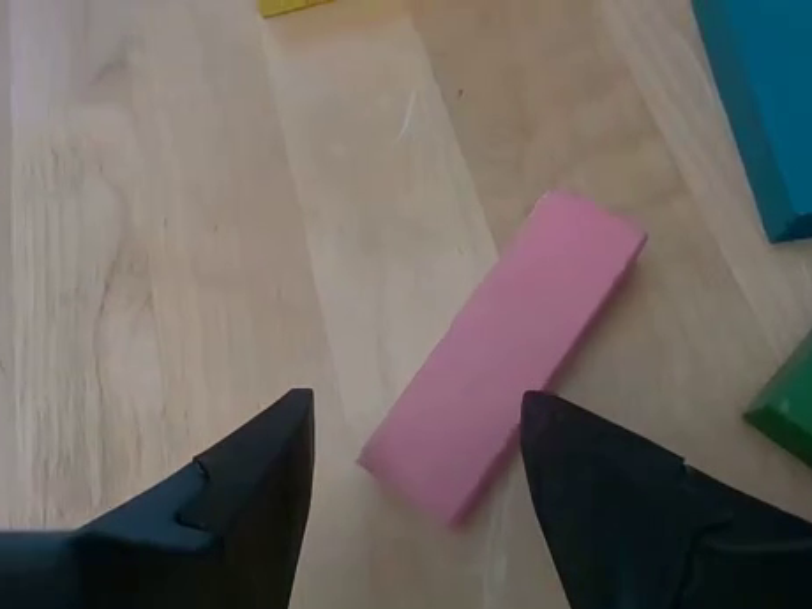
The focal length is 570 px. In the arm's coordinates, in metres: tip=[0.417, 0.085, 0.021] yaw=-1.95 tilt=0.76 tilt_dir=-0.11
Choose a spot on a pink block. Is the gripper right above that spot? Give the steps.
Pink block: pixel (507, 350)
Going straight down, the gripper lands at: (431, 432)
Offset right in the image ≈ 0.017 m
Offset up in the image ≈ 0.016 m
Image right, in the arm's axes = (cos(yaw), sin(yaw)) = (cos(-1.95), sin(-1.95)) = (-0.370, -0.929)
Image up, in the arm's axes = (-sin(yaw), cos(yaw)) = (0.929, -0.370)
Move = offset right * image right + offset up * image up = 0.017 * (-0.370, -0.929) + 0.016 * (0.929, -0.370) = (0.009, -0.022) m
Target = tip + move = (0.417, 0.085) + (0.009, -0.022) = (0.426, 0.063) m
Distance to move = sqrt(0.009^2 + (-0.022)^2) = 0.024 m
Lined up (within 0.02 m)? 0.024 >= 0.02, so no
